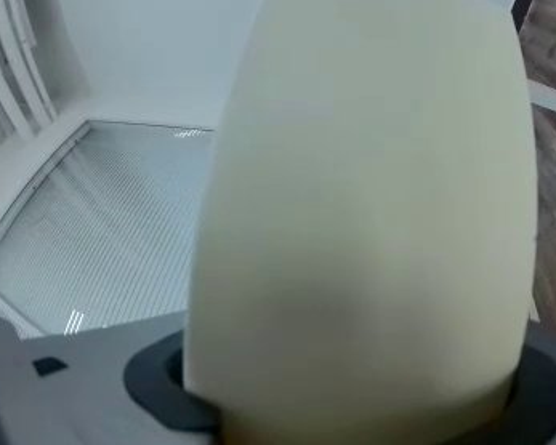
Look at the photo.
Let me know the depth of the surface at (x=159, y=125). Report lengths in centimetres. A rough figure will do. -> 125 cm
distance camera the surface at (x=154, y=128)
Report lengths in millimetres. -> 1231 mm
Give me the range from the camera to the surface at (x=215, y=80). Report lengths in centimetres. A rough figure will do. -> 112 cm
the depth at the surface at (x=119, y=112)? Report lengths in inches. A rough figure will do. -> 54 in
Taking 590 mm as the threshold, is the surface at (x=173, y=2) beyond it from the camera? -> yep
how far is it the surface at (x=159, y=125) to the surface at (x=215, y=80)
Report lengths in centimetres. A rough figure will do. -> 40 cm
